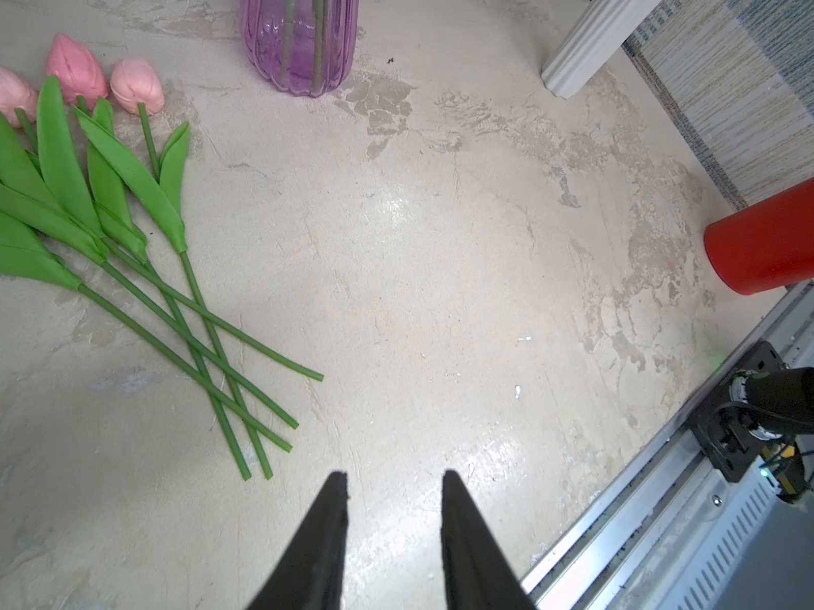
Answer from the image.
In the wrist cam view, is the pink tulip @ x=73, y=62 up or down from where the gripper points, and by how much?
About 11.8 centimetres up.
Looking at the image, how far left or right of the fingertips is the stem @ x=86, y=291?
Roughly 20.9 centimetres to the left for the stem @ x=86, y=291.
Approach-axis distance from fingertips to the stem @ x=86, y=291, please.
14.4 centimetres in the pointing direction.
